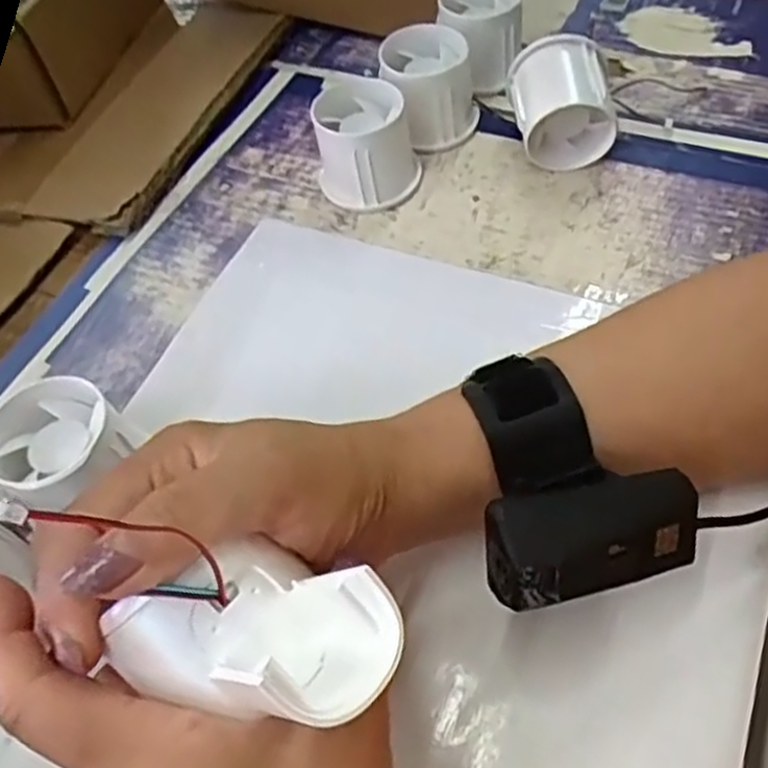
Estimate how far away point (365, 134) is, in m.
0.404
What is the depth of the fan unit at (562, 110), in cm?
43.5
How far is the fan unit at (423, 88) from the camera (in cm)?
45.7
